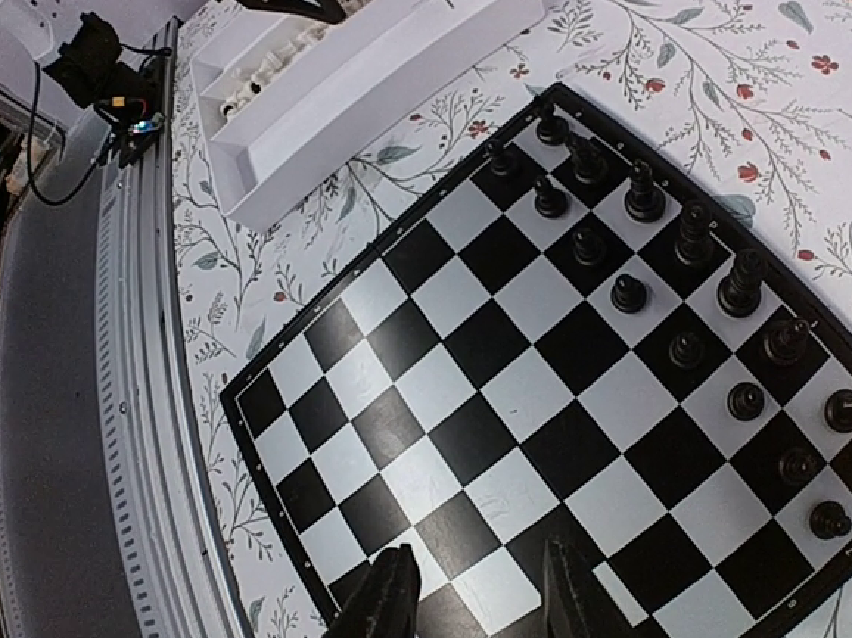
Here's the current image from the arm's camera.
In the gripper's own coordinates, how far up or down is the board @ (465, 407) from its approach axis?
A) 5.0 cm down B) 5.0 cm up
A) 5.0 cm down
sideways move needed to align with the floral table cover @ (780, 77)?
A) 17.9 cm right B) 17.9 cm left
A) 17.9 cm right
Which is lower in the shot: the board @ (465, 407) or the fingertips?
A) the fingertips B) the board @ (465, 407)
A) the fingertips
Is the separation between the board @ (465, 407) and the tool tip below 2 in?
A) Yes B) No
B) No
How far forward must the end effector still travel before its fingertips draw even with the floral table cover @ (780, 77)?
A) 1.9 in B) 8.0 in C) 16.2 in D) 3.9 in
B) 8.0 in
